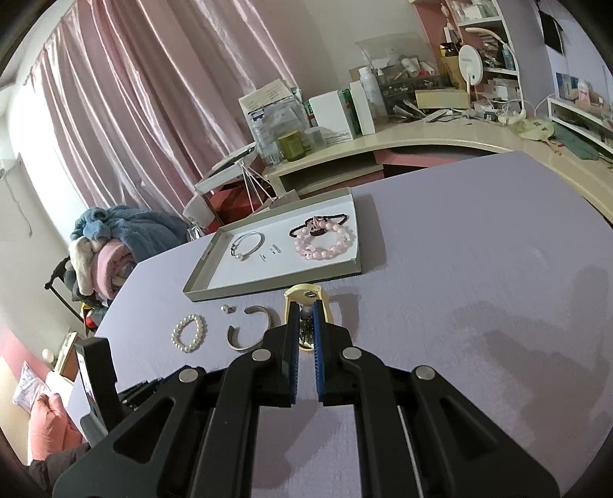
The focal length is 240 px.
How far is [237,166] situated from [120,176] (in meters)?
1.001

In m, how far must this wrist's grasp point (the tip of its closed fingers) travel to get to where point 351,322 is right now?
0.126

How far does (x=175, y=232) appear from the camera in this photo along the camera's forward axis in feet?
3.968

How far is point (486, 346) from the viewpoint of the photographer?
154mm

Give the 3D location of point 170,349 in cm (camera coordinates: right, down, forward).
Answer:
(-21.4, 15.9, 30.5)

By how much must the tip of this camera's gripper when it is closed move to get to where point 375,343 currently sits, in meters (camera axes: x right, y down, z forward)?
(0.066, 0.055, 0.080)

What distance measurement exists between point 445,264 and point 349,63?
3.402 feet

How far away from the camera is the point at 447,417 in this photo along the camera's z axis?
49 millimetres

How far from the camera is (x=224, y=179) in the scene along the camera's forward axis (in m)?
0.740

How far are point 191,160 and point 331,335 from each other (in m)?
1.218

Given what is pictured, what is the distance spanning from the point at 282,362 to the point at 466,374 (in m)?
0.175

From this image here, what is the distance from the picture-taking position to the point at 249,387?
0.202ft

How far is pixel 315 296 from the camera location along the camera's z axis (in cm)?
25.4

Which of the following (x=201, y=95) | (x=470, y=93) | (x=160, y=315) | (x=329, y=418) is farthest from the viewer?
(x=201, y=95)

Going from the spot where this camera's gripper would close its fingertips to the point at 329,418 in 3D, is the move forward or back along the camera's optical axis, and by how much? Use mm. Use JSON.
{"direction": "forward", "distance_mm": 39}

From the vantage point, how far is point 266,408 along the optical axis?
0.637ft

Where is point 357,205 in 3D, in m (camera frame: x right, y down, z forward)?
(0.090, -0.076, 0.403)

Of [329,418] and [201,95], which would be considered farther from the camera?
[201,95]

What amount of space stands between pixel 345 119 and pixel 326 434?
81.9 cm

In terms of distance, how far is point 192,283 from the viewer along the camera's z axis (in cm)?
38.6

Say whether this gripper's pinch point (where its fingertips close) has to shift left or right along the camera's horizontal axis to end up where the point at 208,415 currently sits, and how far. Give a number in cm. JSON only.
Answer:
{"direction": "left", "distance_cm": 3.4}

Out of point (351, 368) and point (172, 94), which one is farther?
point (172, 94)

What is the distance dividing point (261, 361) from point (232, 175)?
0.751 metres

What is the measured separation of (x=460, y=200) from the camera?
30.7 cm

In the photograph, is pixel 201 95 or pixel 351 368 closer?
pixel 351 368

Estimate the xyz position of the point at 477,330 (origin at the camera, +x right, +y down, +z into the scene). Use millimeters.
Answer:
(160, 76, 169)

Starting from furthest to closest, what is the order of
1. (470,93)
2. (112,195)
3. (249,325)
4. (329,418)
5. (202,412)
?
1. (112,195)
2. (470,93)
3. (249,325)
4. (329,418)
5. (202,412)
